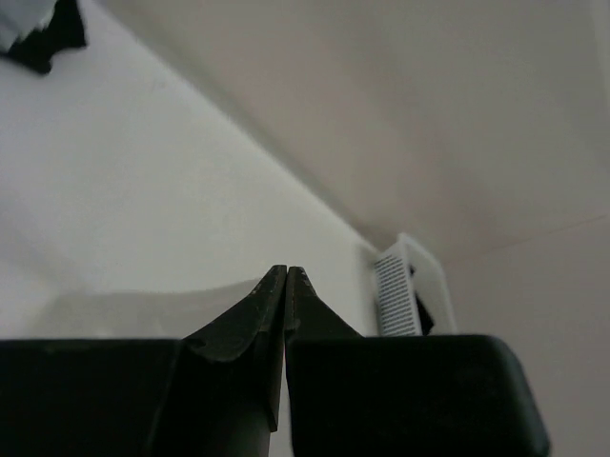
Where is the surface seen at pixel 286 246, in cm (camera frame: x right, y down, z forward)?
(-2.0, 2.2, 66.5)

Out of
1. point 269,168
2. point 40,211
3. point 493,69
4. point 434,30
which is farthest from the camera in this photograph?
point 269,168

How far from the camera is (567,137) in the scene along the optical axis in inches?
26.83

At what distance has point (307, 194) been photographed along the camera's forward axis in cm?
79.2

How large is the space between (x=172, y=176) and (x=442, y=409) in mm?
524

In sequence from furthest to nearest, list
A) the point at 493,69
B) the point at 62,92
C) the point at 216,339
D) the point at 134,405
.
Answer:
1. the point at 493,69
2. the point at 62,92
3. the point at 216,339
4. the point at 134,405

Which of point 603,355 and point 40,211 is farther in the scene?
point 603,355

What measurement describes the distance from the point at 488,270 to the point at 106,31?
964 mm

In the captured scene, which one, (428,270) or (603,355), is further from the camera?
(428,270)

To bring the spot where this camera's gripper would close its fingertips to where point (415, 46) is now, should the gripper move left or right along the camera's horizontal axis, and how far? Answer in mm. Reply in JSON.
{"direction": "right", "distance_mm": 186}

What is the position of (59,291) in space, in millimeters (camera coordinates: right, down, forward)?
(-227, 55, 350)

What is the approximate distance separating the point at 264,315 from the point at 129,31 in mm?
603

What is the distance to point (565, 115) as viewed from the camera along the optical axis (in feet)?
2.121

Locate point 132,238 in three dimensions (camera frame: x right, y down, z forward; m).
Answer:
(-0.192, 0.005, 0.430)

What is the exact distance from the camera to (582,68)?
0.581 m

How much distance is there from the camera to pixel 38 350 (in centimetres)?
3.3

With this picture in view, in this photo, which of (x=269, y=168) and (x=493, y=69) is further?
(x=269, y=168)

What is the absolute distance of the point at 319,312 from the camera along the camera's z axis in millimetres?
93

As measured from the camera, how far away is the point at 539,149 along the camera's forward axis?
0.705 meters

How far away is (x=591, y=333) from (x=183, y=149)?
34.39 inches

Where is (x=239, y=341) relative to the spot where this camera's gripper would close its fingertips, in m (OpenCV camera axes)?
(-0.007, 0.005, -0.074)

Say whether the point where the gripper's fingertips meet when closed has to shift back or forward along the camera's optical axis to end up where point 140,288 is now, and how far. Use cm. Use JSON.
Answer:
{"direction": "forward", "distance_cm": 26.7}

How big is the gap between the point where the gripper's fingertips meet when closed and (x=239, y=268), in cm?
41.2

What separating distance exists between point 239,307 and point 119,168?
418 mm

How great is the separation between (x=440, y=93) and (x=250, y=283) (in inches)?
17.73

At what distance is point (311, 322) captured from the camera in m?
0.087

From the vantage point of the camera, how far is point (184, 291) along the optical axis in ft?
1.510
